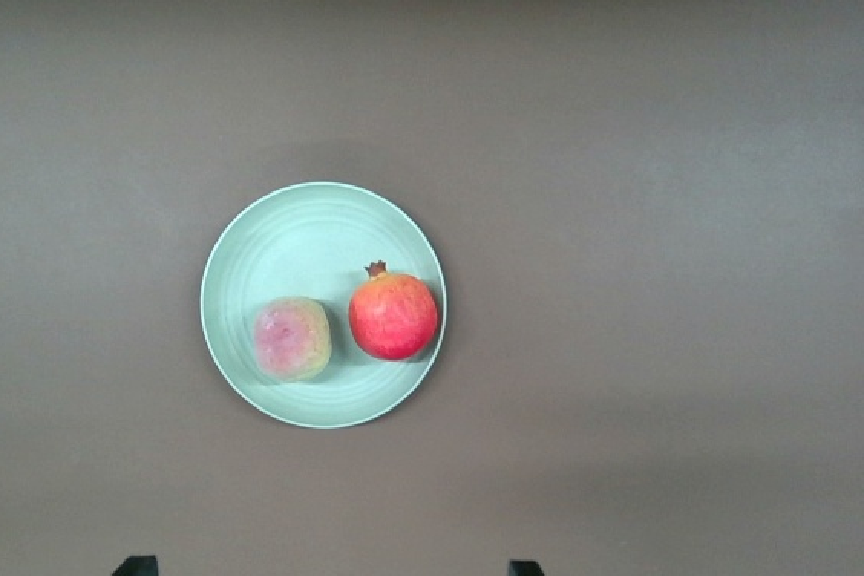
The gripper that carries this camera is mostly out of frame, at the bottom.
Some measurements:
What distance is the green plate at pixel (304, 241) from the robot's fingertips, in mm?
approx 430 mm
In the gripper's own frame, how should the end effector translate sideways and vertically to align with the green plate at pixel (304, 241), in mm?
It's 54 mm to the left and 122 mm up in the gripper's frame.
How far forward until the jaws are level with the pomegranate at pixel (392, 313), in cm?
Around 33.9 cm to go.
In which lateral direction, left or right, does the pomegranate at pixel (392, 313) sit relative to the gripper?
Going by the photo, right.
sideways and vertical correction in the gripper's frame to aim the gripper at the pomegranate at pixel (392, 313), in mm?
The in-plane displacement from the gripper axis to the pomegranate at pixel (392, 313) amounts to 27 mm to the right and 58 mm up.
